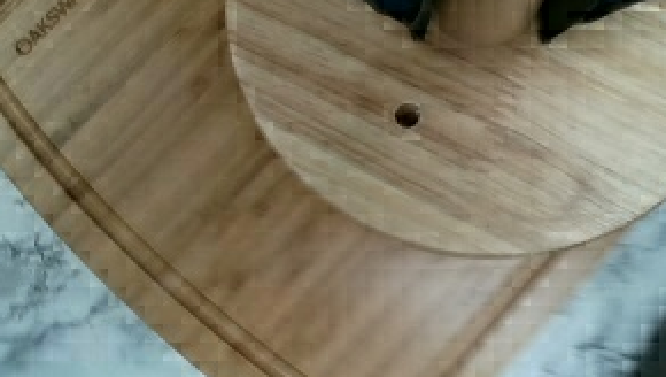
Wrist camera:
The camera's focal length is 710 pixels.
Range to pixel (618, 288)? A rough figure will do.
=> 0.33 m
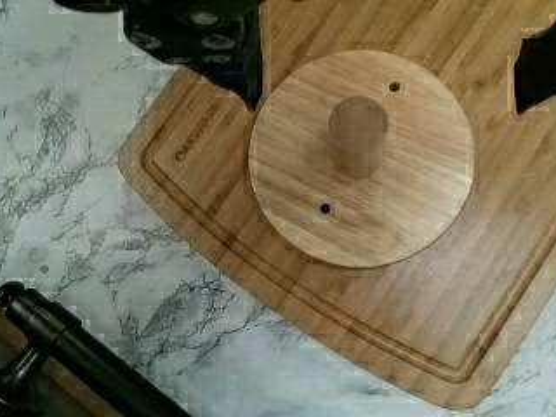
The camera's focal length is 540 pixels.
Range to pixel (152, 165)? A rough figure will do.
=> 0.38 m
